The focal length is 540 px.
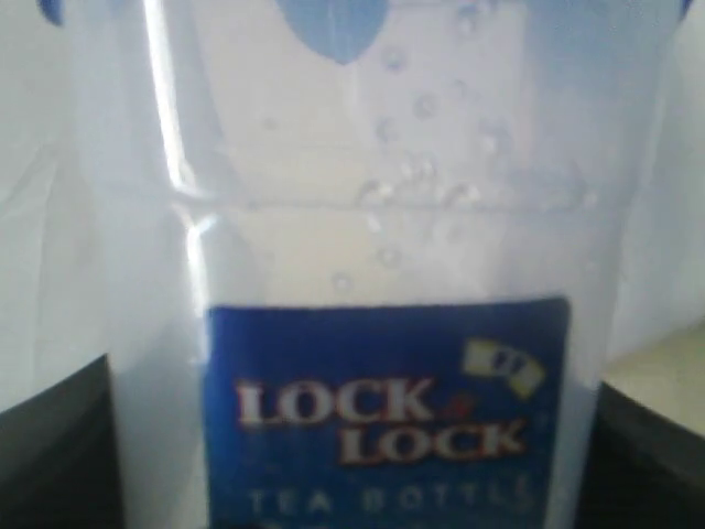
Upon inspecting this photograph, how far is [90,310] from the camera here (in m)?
0.393

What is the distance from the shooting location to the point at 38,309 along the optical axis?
385mm

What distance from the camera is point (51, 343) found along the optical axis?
0.383 meters

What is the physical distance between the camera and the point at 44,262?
15.35 inches

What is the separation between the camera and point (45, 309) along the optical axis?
15.23 inches

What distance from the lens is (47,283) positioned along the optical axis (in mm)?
390
